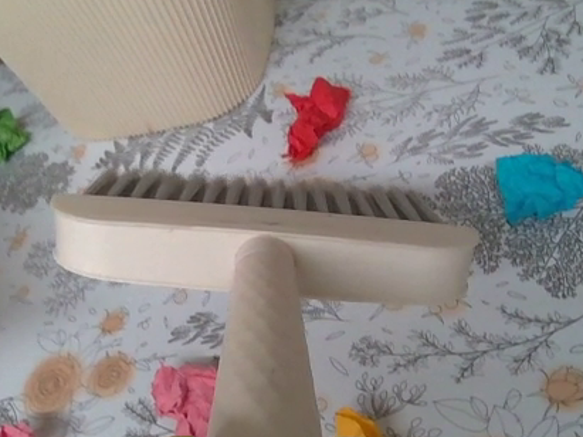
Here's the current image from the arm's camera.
The camera's distance to the surface at [63, 280] comes out to 38.9 cm.
The range from the camera to the brush handle near [264, 339] is 11.8 cm.
From the lens, the surface at [292, 275] is about 16.2 cm away.
The distance between the lens and the surface at [369, 281] is 19.3 cm.
Looking through the camera, the surface at [386, 249] is about 18.9 cm away.
The actual distance between the brush handle near [264, 339] and the surface at [312, 257] is close to 7.2 cm.
Between the surface at [531, 44] and the surface at [312, 257], the object deeper in the scene is the surface at [531, 44].
The camera is separated from the surface at [247, 125] by 43.9 cm.
